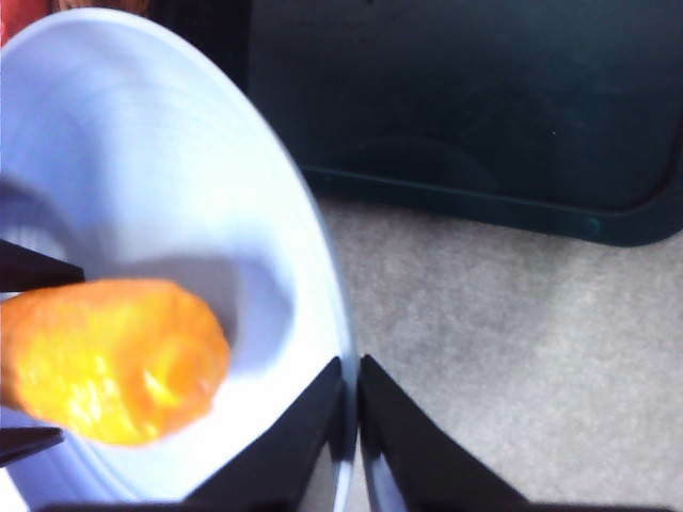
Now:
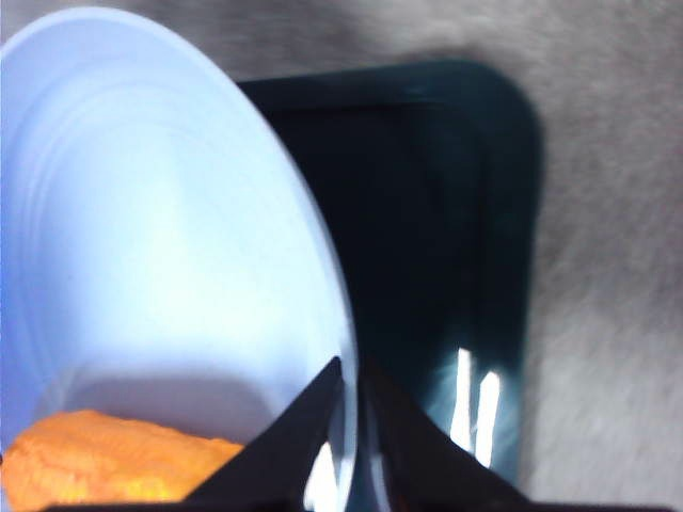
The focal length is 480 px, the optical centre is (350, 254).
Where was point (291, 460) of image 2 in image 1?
on the gripper
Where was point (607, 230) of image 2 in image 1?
out of view
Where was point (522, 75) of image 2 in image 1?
out of view
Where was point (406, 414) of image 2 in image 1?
on the gripper
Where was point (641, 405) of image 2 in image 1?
out of view
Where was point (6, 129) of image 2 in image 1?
out of view
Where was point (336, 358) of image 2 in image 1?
on the gripper
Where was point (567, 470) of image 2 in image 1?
out of view
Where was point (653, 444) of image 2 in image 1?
out of view
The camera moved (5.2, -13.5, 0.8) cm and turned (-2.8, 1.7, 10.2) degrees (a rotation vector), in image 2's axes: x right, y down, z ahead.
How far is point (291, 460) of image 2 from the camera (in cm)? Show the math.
Same point in image 1: it moves with the camera, so can't triangulate
Depth ≈ 7.5 cm
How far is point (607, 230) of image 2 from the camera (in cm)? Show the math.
Same point in image 1: out of view, so can't triangulate
Depth ≈ 11.8 cm
